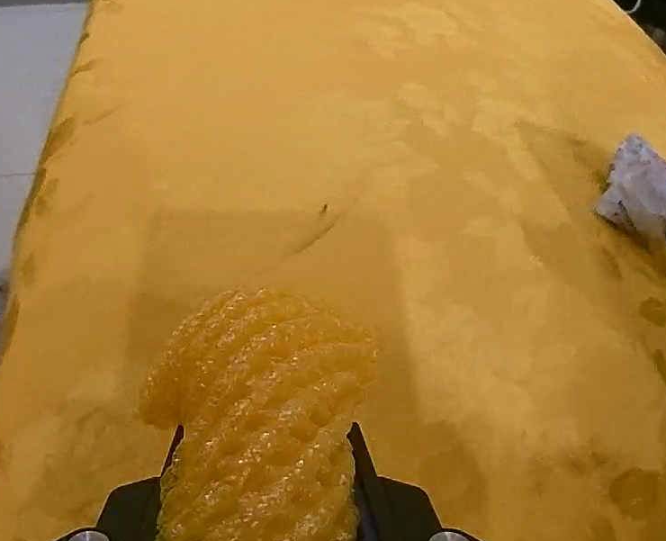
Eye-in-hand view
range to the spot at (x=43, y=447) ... 133 millimeters
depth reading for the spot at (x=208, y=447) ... 85 millimeters
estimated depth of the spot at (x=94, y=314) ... 165 millimeters
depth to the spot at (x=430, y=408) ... 175 millimeters
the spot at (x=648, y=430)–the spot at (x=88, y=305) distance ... 216 millimeters
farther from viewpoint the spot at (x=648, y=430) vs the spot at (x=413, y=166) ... the spot at (x=413, y=166)
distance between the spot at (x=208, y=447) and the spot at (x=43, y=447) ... 79 millimeters
